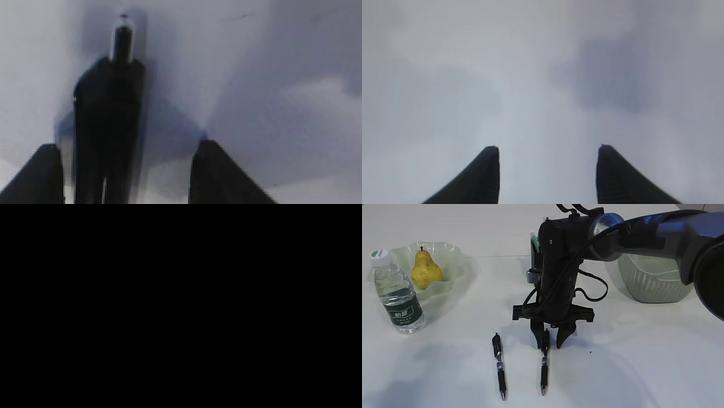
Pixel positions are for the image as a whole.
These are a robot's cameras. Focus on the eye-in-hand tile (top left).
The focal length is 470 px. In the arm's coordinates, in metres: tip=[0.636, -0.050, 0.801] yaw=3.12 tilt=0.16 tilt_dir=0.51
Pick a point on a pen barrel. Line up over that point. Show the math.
Pen barrel: pixel (105, 163)
Going straight down, the gripper lands at: (123, 157)
Gap right in the image: about -0.002 m
Gap up in the image: about 0.007 m
Image right, in the arm's axes = (cos(yaw), sin(yaw)) = (cos(3.12), sin(3.12)) = (-1.000, 0.022)
Image up, in the arm's axes = (-sin(yaw), cos(yaw)) = (-0.022, -1.000)
Move = gap right * image right + gap up * image up = -0.002 * (-1.000, 0.022) + 0.007 * (-0.022, -1.000) = (0.002, -0.007) m
New position = tip + move = (0.636, -0.050) + (0.002, -0.007) = (0.638, -0.057) m
Distance to move = sqrt(0.002^2 + (-0.007)^2) = 0.007 m
Lined up before moving (within 0.02 m)? 0.007 < 0.02, so yes
